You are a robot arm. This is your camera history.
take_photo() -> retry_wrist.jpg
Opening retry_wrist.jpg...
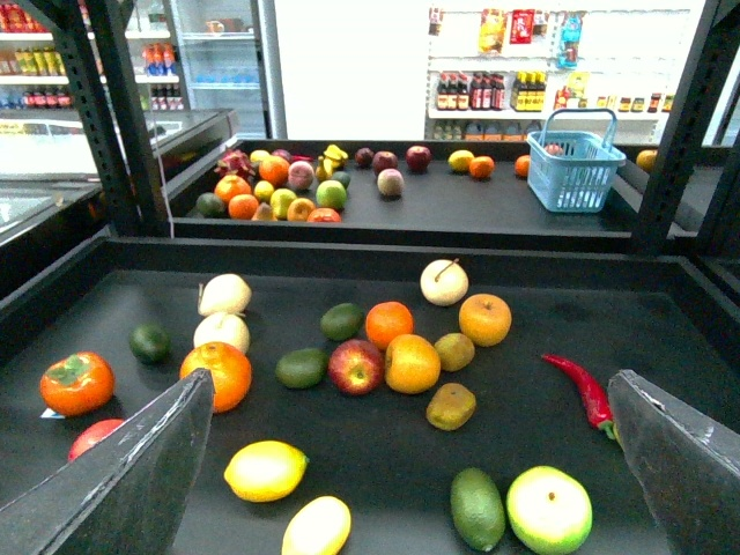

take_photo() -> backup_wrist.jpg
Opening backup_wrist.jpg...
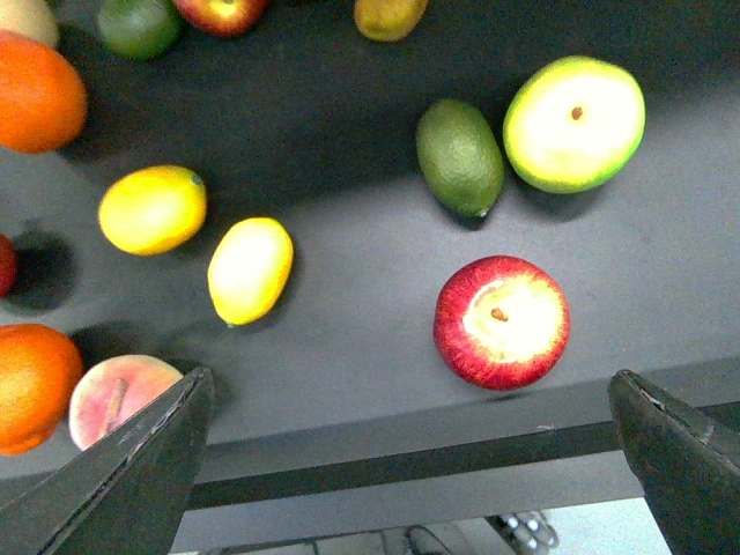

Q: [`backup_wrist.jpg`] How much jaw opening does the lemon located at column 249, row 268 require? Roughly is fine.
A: 57 mm or so.
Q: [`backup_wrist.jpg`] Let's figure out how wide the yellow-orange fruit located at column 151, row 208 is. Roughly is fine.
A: Around 85 mm across.
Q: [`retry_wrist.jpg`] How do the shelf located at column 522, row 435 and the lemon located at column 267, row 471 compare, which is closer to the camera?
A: Should be the lemon.
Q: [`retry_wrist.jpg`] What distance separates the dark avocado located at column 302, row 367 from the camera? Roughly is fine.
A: It's 684 mm away.
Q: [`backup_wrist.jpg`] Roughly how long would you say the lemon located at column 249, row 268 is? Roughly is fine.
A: around 83 mm
